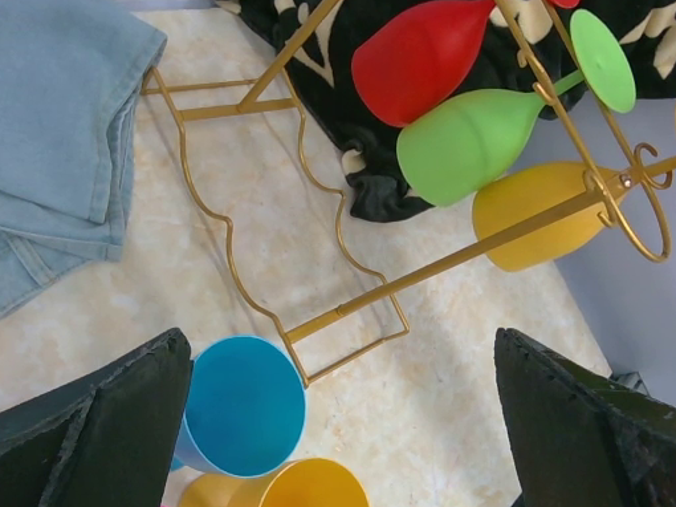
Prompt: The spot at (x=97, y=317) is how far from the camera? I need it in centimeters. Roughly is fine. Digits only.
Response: 43

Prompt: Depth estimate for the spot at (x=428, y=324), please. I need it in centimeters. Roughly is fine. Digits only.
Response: 65

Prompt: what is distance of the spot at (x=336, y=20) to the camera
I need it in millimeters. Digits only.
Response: 582

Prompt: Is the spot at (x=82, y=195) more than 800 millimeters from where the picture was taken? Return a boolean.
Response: false

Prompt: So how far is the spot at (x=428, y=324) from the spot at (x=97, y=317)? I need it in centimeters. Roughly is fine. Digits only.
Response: 38

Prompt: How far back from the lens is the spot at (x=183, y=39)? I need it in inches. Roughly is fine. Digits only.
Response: 23

